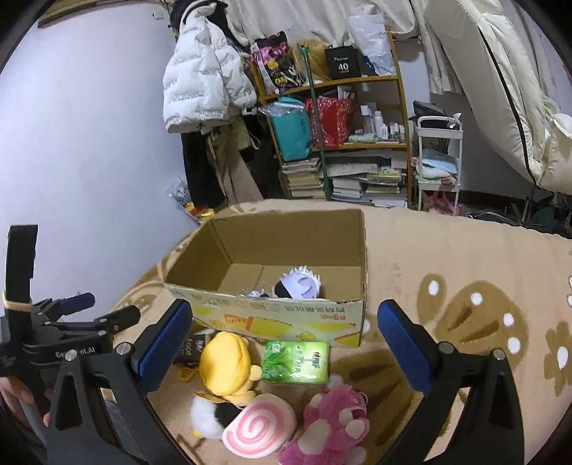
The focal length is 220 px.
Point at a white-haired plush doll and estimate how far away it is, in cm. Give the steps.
Location: (299, 286)
Edge pixels: (277, 283), (320, 283)
Size in pixels = 320 − 277 = 43 px
Physical size ≈ 5.8 cm
Depth = focal length × physical size ÷ size in pixels = 220 × 5.8 ÷ 43 = 29.7 cm
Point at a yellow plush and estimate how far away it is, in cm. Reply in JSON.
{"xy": [225, 361], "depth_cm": 22.4}
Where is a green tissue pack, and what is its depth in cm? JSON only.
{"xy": [297, 361], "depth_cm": 21.9}
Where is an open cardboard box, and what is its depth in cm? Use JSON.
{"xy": [286, 322], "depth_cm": 22.4}
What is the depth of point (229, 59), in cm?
77.1
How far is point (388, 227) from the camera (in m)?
0.413
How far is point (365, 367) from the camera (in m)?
0.217
